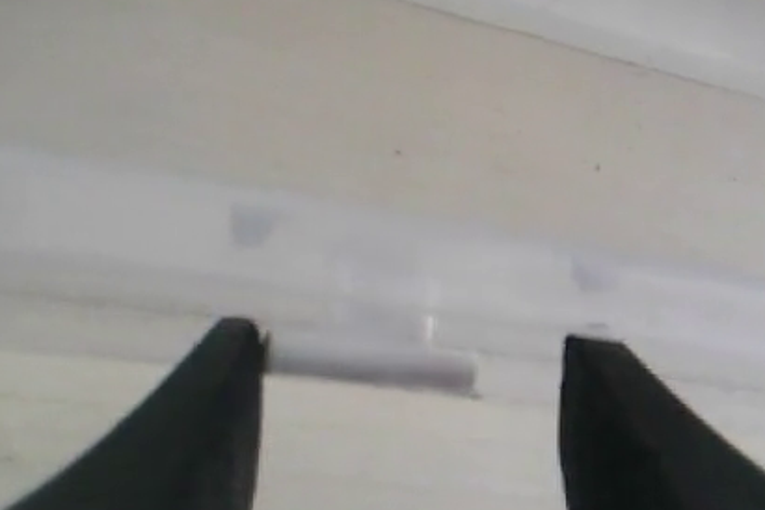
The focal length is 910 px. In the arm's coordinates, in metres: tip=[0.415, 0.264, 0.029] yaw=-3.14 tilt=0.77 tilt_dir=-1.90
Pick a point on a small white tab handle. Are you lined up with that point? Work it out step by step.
Small white tab handle: pixel (371, 369)
Going straight down, the gripper lands at: (350, 408)
Gap right in the picture ≈ 0.003 m
Gap up in the picture ≈ 0.007 m
Picture right, in the arm's axes = (cos(yaw), sin(yaw)) = (cos(-3.14), sin(-3.14)) = (-1.000, -0.002)
Picture up, in the arm's axes = (-sin(yaw), cos(yaw)) = (0.002, -1.000)
Move = gap right × picture right + gap up × picture up = 0.003 × (-1.000, -0.002) + 0.007 × (0.002, -1.000) = (-0.003, -0.007) m
New position = tip + move = (0.415, 0.264) + (-0.003, -0.007) = (0.412, 0.257) m
Length of the move = √((-0.003)² + (-0.007)²) = 0.008 m
Lined up (within 0.02 m)? 0.008 < 0.02, so yes
